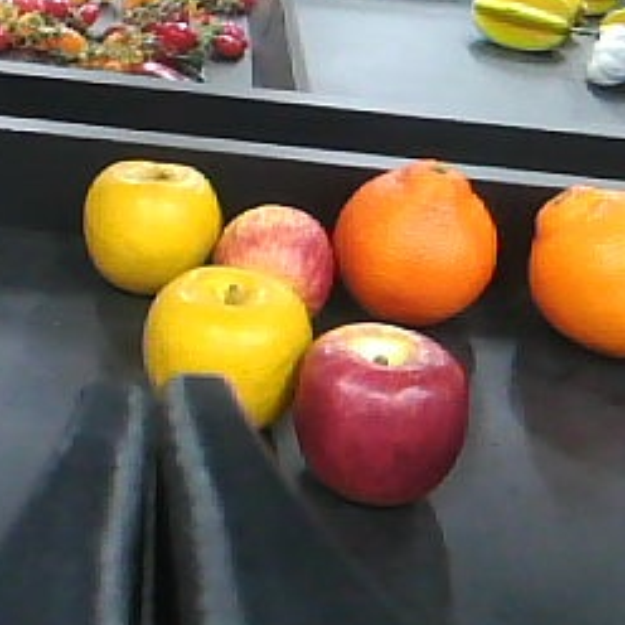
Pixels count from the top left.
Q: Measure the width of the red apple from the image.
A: About 77mm.
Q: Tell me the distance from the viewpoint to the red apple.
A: Depth: 553mm.
